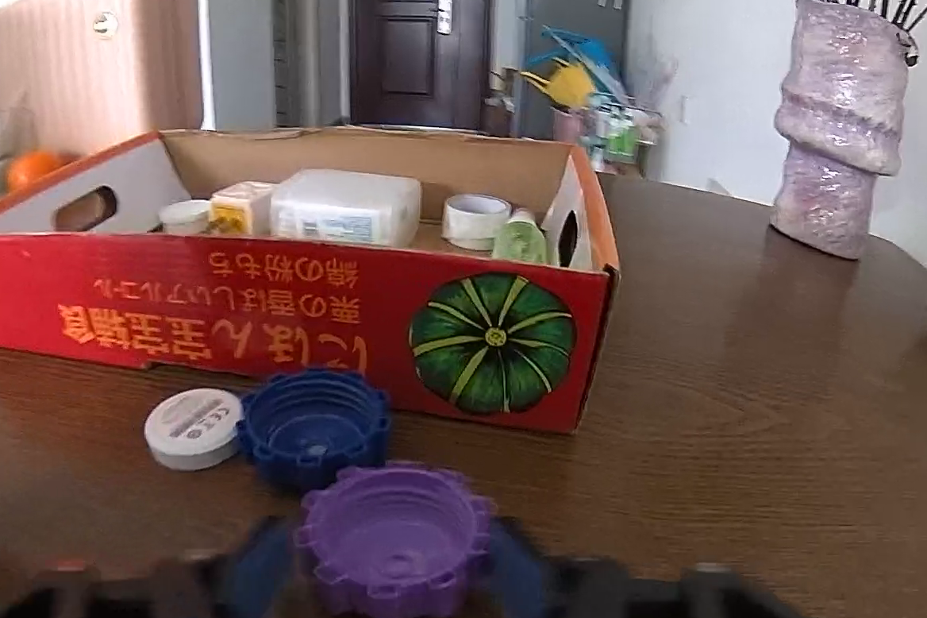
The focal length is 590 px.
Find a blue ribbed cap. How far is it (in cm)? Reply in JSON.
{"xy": [317, 425], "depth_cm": 20.6}
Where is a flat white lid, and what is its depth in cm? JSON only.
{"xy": [194, 429], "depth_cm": 20.9}
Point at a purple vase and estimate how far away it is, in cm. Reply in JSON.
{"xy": [837, 127], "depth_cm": 36.6}
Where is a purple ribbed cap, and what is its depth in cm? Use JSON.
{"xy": [393, 544], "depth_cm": 14.5}
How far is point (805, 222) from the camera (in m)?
0.436
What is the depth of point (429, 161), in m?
0.383
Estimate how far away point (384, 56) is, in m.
4.168
